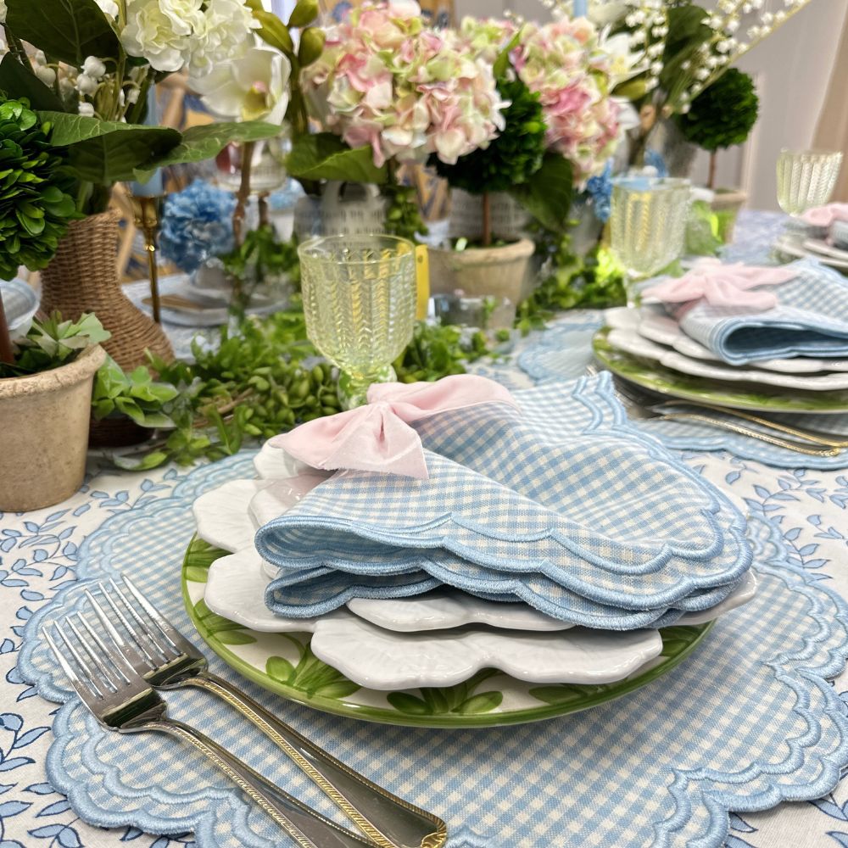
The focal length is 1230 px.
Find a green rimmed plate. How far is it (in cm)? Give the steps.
Location: (398, 707)
Edge pixels: (203, 639), (669, 669)
Span in pixels = sqrt((669 - 203)^2 + (669 - 639)^2) = 467 px
True span ≈ 21.6 cm
Distance = focal length * true span / span in pixels = 1230 * 21.6 / 467 = 56.9 cm
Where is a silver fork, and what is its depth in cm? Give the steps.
Location: (658, 414)
Edge pixels: (587, 370), (838, 454)
Span in pixels = sqrt((838 - 587)^2 + (454 - 370)^2) = 265 px
True span ≈ 19.2 cm
Distance = focal length * true span / span in pixels = 1230 * 19.2 / 265 = 89.1 cm
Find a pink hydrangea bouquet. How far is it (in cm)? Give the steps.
Location: (571, 91)
Edge pixels: (550, 23), (598, 170)
Span in pixels = sqrt((598 - 550)^2 + (170 - 23)^2) = 155 px
True span ≈ 13.8 cm
Distance = focal length * true span / span in pixels = 1230 * 13.8 / 155 = 109.5 cm
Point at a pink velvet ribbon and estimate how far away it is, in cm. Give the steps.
Location: (386, 426)
Edge pixels: (294, 457), (501, 386)
Span in pixels = sqrt((501 - 294)^2 + (457 - 386)^2) = 219 px
True span ≈ 11.6 cm
Distance = focal length * true span / span in pixels = 1230 * 11.6 / 219 = 65.2 cm
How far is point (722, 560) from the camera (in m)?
0.578
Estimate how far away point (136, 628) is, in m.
0.624
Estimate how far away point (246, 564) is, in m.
0.626
